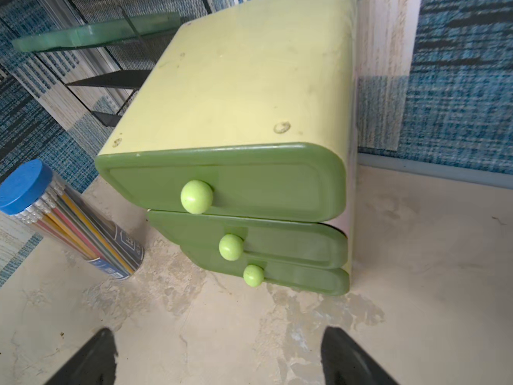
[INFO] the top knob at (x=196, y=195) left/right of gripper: Left
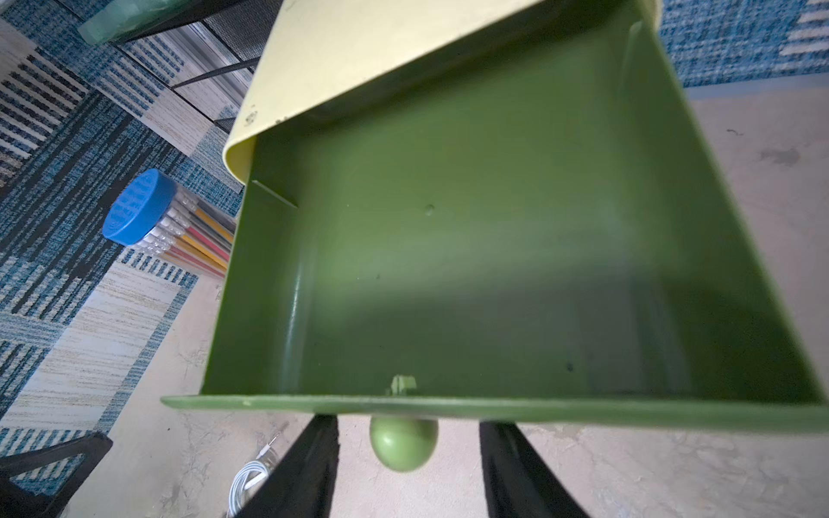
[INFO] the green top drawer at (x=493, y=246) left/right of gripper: Right
